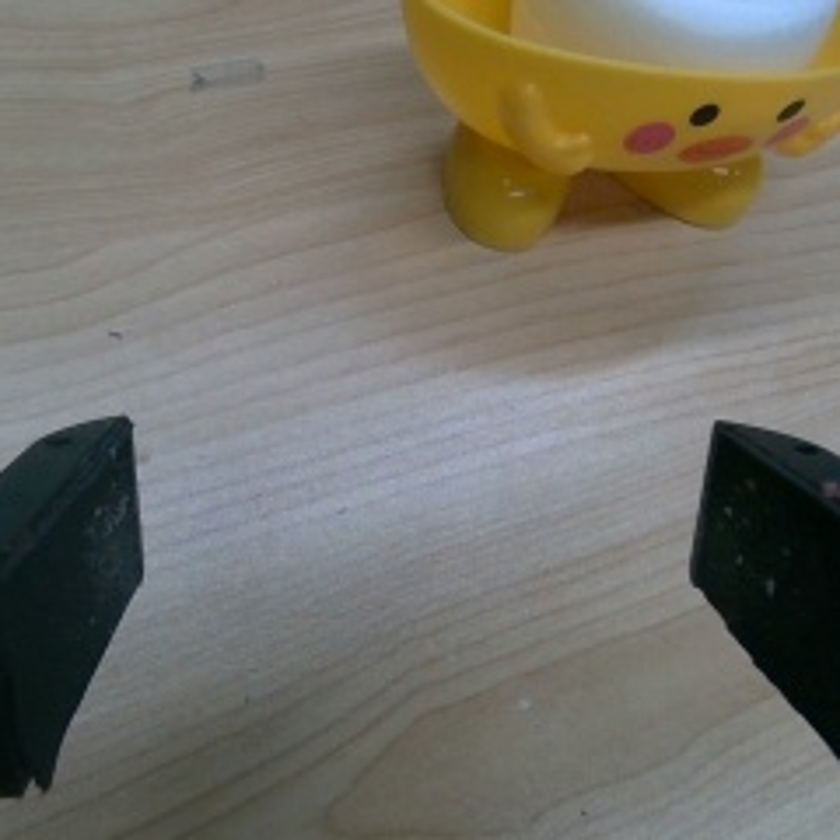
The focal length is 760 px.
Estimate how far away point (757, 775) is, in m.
0.14
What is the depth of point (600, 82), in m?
0.14
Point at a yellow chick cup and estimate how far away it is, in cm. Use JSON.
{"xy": [561, 113], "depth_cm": 15.2}
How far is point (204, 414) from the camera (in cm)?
15.8
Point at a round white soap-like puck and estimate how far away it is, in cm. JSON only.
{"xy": [743, 36], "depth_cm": 14.6}
